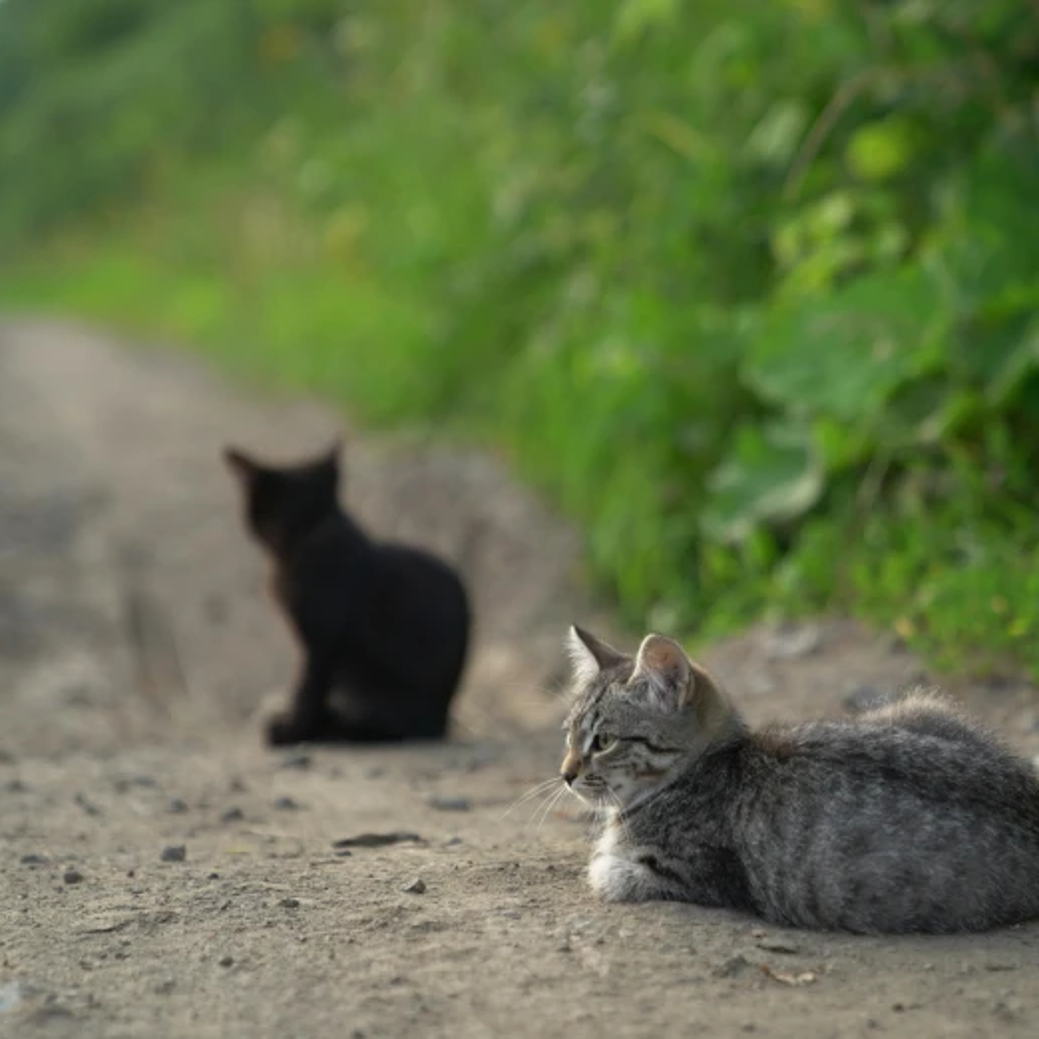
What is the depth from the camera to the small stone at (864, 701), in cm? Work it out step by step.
Opposite edges: (842, 709), (892, 693)
Physical span across the line of sight ≈ 17.5 cm
Apparent span = sqrt((892 - 842)^2 + (709 - 693)^2) = 52 px
Focal length ≈ 1580 px
Depth = focal length * physical span / apparent span = 1580 * 17.5 / 52 = 531.7 cm
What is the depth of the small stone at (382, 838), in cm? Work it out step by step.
Opposite edges: (333, 842), (422, 837)
Physical span across the line of sight ≈ 23.9 cm
Apparent span = sqrt((422 - 333)^2 + (842 - 837)^2) = 89 px
Depth = focal length * physical span / apparent span = 1580 * 23.9 / 89 = 424.3 cm
